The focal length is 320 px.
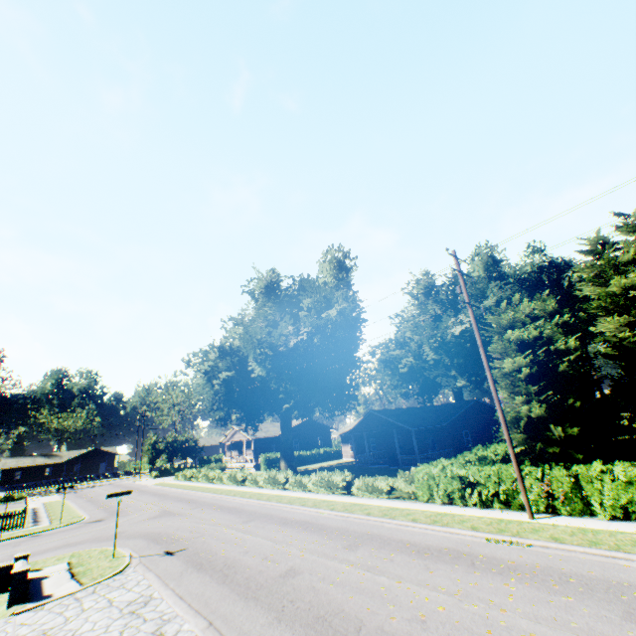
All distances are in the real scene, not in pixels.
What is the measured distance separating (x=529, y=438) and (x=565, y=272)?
50.6 meters

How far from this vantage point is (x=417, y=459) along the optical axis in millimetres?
29500

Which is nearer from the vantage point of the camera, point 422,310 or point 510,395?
point 510,395

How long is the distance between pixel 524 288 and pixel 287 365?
51.8m

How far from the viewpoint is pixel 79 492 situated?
44.5 metres

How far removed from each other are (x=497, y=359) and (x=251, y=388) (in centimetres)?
3122

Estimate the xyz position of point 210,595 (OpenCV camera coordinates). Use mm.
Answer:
(-3112, 8018, 9180)

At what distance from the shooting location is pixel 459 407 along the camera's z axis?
34.7 meters

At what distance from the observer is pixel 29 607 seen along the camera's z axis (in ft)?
31.6

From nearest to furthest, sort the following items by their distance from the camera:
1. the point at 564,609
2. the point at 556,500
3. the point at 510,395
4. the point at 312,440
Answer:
the point at 564,609 < the point at 556,500 < the point at 510,395 < the point at 312,440

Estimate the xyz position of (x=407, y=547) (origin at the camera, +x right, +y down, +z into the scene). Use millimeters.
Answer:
(3153, 8030, 11148)

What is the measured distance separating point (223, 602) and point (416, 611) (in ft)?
17.0

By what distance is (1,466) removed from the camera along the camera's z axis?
65750 millimetres

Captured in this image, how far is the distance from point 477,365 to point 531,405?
21081 mm

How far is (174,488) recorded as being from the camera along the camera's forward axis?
35469mm

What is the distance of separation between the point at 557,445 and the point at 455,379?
22077mm

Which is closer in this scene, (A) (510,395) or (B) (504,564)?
(B) (504,564)

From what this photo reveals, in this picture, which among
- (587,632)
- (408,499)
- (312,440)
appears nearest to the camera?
(587,632)

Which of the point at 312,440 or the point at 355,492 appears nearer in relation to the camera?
the point at 355,492

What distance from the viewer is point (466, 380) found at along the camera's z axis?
4359cm

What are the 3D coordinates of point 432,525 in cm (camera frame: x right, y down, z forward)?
(463, 836, 1283)

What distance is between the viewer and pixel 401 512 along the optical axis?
15.2 metres

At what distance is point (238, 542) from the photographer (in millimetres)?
13883
